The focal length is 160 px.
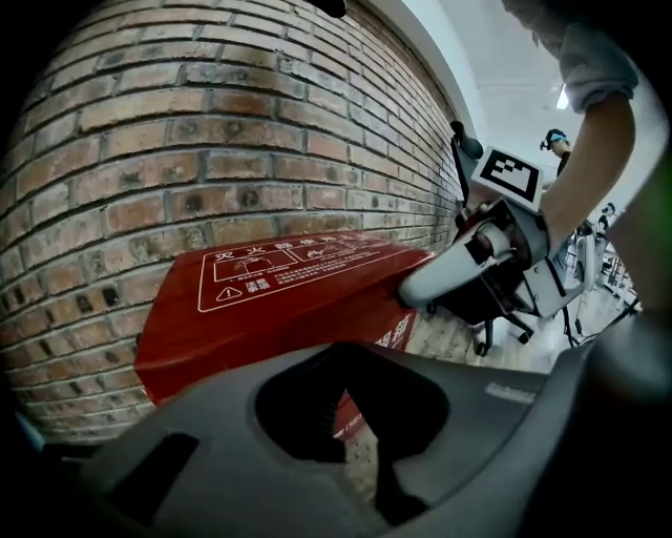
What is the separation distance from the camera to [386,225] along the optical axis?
1.749ft

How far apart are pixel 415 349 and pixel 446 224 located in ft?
3.111

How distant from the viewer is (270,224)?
28.5 centimetres

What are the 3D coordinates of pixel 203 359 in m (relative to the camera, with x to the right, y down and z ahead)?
(-0.077, 0.052, 0.065)

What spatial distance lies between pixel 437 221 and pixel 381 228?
619 millimetres

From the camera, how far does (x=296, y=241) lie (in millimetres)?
241

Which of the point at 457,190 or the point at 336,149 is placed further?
the point at 457,190

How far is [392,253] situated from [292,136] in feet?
0.963

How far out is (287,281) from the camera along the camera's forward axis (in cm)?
12.7

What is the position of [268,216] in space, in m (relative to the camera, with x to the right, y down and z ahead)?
(-0.134, -0.096, 0.278)

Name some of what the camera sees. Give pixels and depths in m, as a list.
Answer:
- box (284, 301): 0.102 m

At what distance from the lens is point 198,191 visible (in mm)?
187

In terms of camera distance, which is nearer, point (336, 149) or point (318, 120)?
point (318, 120)

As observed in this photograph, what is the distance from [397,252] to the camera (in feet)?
0.718

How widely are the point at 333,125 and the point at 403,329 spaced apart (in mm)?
460

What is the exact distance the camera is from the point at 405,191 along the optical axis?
0.561m

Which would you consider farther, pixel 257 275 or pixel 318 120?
pixel 318 120

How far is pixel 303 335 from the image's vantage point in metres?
0.093
